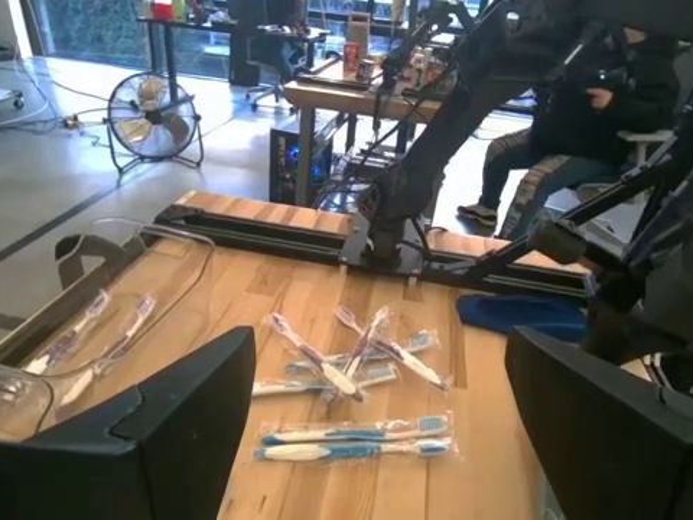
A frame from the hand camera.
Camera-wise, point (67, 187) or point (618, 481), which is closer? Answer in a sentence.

That would be point (618, 481).

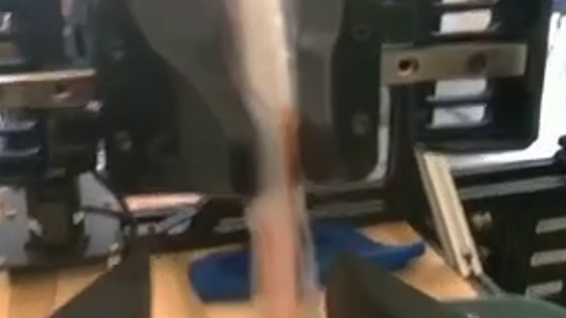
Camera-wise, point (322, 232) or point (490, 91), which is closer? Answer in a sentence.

That would be point (490, 91).

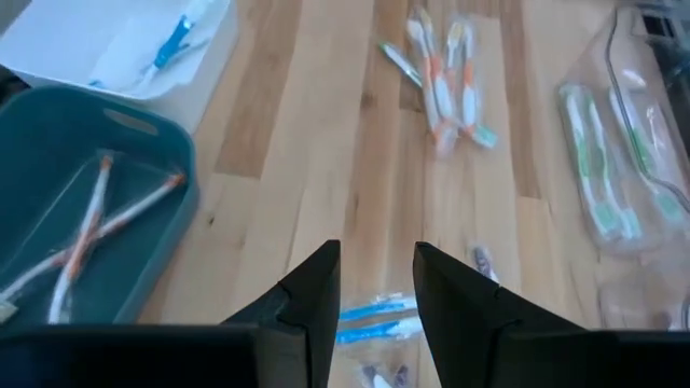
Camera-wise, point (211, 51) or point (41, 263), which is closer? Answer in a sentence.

That would be point (41, 263).

